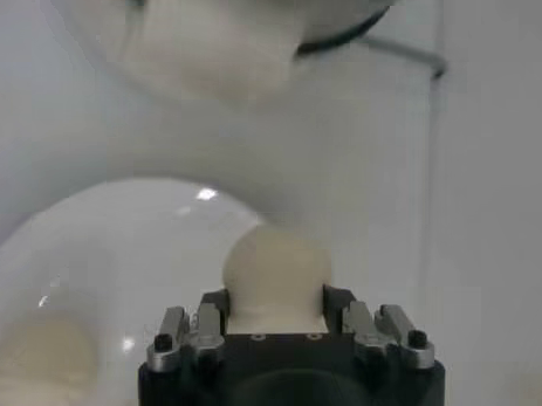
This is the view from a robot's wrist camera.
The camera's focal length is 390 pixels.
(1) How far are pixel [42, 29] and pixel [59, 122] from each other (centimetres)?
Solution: 8.3cm
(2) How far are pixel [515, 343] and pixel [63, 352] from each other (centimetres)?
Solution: 41.8cm
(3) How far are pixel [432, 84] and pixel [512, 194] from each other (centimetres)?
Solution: 18.7cm
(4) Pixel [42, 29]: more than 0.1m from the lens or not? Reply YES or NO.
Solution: YES
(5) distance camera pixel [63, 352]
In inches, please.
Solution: 12.6in
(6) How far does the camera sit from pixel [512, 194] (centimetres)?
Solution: 40.2cm
